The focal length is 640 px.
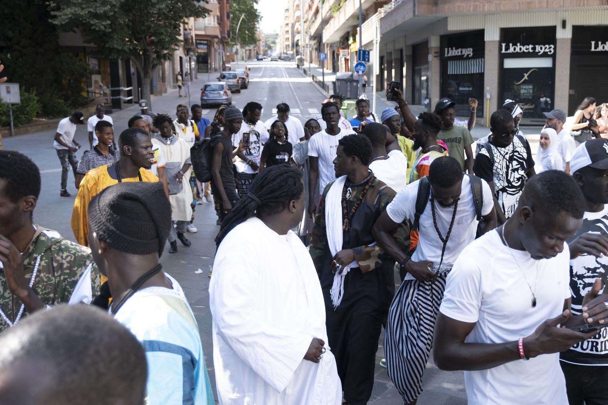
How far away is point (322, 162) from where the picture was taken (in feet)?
25.3

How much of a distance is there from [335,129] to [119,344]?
6.70 metres

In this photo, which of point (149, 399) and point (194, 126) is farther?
point (194, 126)

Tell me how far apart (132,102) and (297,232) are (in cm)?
3300

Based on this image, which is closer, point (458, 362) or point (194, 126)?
point (458, 362)

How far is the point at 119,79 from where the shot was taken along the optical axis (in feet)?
122

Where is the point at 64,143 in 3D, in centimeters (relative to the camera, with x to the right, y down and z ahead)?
(-482, -118, 1310)

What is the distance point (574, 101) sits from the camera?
26990 millimetres

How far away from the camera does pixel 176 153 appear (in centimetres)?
988

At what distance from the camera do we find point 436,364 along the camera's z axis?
271 centimetres

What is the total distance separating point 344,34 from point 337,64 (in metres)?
9.13

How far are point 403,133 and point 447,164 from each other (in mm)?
6345

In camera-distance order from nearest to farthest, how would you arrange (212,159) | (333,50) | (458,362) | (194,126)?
(458,362) → (212,159) → (194,126) → (333,50)

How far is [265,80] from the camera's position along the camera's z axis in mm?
65760

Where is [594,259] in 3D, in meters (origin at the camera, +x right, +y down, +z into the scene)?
(1.42, 0.28, 3.04)

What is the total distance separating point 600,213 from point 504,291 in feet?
3.43

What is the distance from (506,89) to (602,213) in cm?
2571

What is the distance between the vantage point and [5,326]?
2653mm

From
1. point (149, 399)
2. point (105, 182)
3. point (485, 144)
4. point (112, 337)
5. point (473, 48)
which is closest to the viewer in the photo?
point (112, 337)

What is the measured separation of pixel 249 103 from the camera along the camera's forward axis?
8.93 metres

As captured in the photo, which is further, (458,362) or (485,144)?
(485,144)

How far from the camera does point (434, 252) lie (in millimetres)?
4311

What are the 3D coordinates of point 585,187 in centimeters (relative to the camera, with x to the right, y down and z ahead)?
(147, -8, 326)
